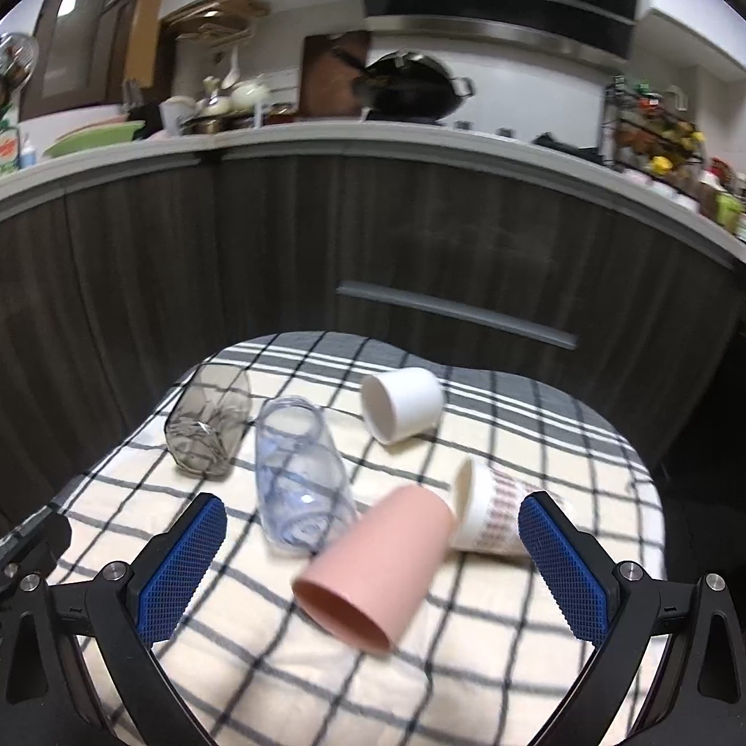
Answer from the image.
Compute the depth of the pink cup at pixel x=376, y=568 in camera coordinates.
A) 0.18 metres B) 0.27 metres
A

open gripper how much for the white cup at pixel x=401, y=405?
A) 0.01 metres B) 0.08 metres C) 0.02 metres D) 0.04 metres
B

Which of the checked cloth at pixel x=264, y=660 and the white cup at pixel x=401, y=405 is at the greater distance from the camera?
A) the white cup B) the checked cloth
A

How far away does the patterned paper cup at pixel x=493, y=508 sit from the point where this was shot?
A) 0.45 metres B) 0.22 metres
B

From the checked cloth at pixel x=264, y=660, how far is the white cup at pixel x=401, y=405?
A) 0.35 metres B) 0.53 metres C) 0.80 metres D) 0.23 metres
D

